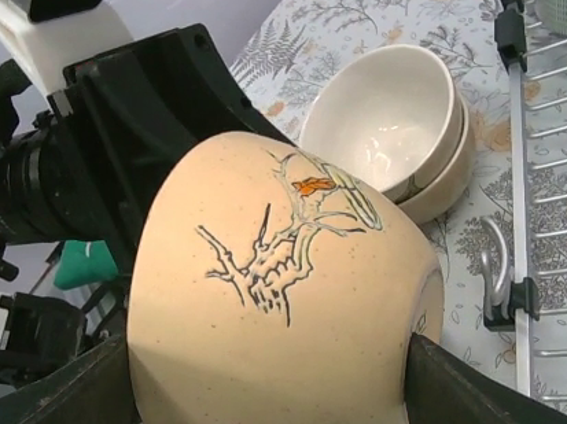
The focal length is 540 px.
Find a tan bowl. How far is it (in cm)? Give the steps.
Location: (284, 283)
Opposite edges: (133, 274), (405, 353)
Size in pixels = sqrt((405 - 133)^2 + (353 - 274)^2) = 283 px
Physical size ≈ 7.1 cm
Distance from the camera = focal length * physical size / size in pixels = 540 * 7.1 / 283 = 13.5 cm
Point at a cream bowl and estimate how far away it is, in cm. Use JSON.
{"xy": [382, 121], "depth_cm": 41.3}
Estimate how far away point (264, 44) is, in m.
0.670
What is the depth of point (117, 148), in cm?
19.6
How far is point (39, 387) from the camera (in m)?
0.103
